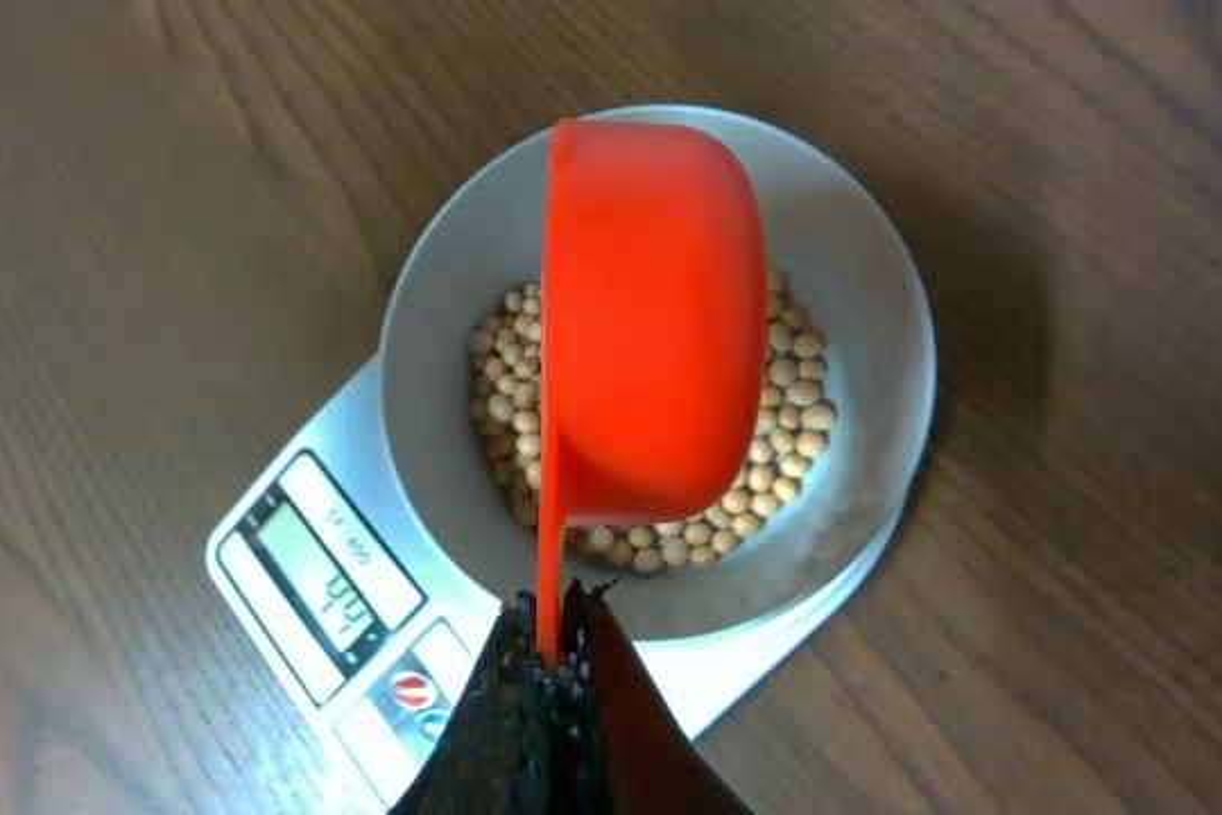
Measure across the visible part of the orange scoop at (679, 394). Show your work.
True size ≈ 3.0 cm
Endpoints: (541, 392), (758, 396)
Size in pixels = √((758 - 541)² + (396 - 392)²) = 217 px
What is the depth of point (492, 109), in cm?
27.5
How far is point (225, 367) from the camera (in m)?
0.287
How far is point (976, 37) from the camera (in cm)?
23.3
